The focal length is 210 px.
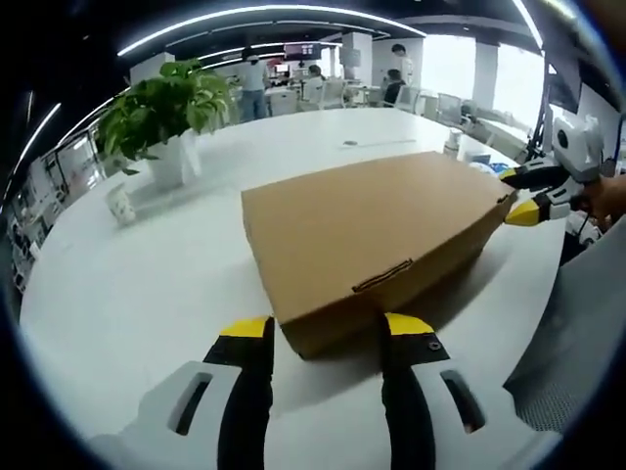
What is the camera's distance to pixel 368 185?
0.176m

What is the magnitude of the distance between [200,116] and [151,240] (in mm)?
251

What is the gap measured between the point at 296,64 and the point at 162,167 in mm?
3632

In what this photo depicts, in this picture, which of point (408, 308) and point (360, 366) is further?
point (408, 308)

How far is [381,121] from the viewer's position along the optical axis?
2.614 feet

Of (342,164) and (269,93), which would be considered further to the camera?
(269,93)

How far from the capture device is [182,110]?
316 mm

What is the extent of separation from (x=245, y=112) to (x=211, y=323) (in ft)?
9.437

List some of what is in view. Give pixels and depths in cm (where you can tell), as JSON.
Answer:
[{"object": "paper cup", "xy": [120, 204]}, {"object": "potted plant", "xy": [166, 108], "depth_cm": 28.3}, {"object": "white table", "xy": [147, 294]}, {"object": "flat brown cardboard shoe box", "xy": [377, 230], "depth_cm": 13.0}]

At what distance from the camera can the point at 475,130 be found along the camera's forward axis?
2.892 m

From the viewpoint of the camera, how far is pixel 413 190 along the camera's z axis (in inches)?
6.61

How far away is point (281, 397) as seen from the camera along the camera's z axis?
0.430 feet

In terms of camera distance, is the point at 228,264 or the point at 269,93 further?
the point at 269,93

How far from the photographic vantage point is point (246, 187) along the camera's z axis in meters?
0.389

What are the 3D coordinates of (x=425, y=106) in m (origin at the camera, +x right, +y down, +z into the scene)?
(2.185, -2.525, 3.413)

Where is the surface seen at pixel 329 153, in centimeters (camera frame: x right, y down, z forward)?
(1.8, -18.5, 50.1)

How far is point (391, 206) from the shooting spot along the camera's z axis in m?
0.151

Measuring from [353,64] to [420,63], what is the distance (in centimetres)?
264.8
